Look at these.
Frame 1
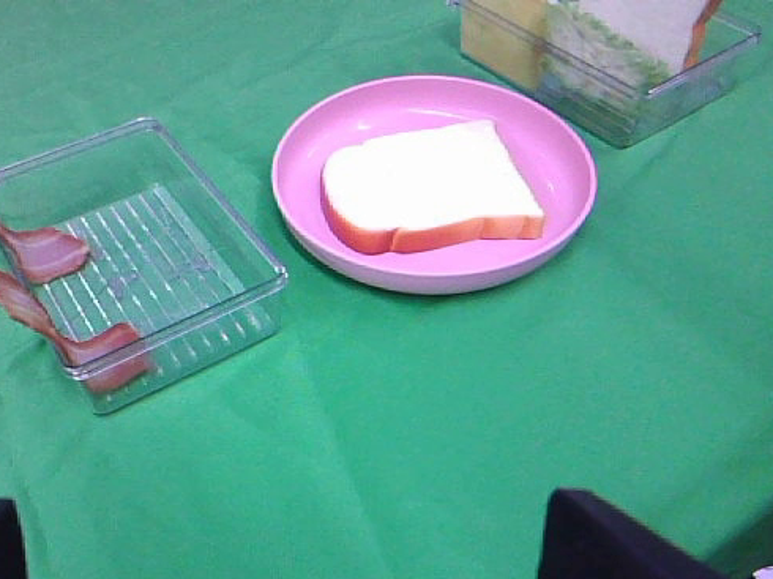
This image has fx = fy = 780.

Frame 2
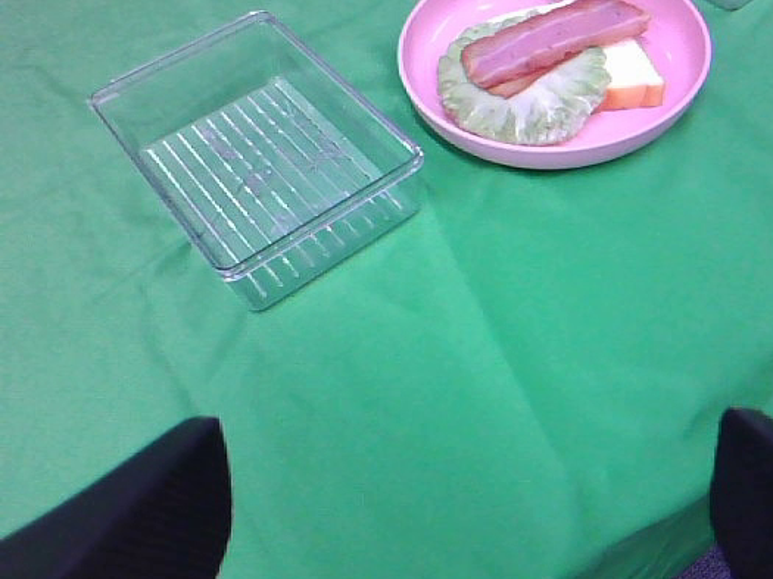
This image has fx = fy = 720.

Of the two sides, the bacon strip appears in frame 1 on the left.
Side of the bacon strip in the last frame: right.
